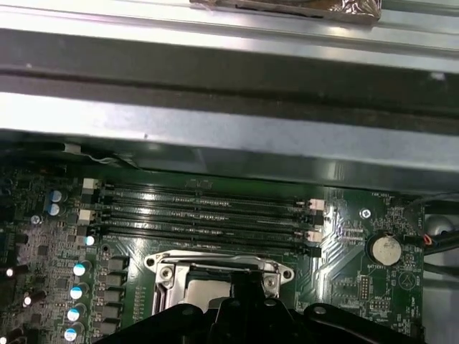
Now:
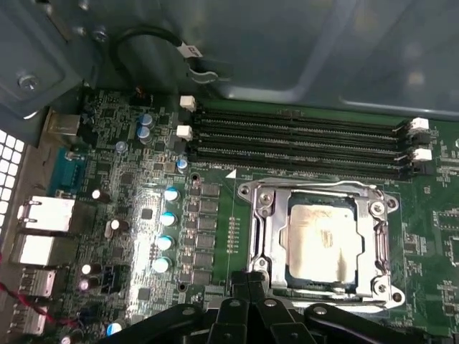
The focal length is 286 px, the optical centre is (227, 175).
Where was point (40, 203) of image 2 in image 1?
out of view
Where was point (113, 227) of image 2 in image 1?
[26, 302]
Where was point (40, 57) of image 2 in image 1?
out of view
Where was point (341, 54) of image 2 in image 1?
[219, 162]
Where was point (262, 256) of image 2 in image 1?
hidden
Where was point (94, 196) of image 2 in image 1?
[8, 274]
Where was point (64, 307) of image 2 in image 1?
out of view
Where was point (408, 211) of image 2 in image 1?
[303, 280]
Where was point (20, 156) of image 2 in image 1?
out of view
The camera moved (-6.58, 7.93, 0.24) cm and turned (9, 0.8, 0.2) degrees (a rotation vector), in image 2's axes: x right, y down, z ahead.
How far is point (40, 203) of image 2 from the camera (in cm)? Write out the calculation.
Same point in image 1: out of view, so can't triangulate
Depth ≈ 14.4 cm
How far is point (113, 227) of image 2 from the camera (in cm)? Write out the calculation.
Same point in image 1: (26, 302)
Lens distortion: small
With the camera's turn undone = (26, 302) rotated by (-9, -0.8, -0.2) degrees = (2, 363)
Parallax in y = 363 - 227 = 136 px
Pixels from centre = 363 - 175 = 188 px
Depth = (focal length × move down - pixels from centre × move ahead) / parallax = (286 × 7.93 - 188 × 0.24) / 136 = (2267.98 - 45.12) / 136 = 2222.86 / 136 = 16.3 cm
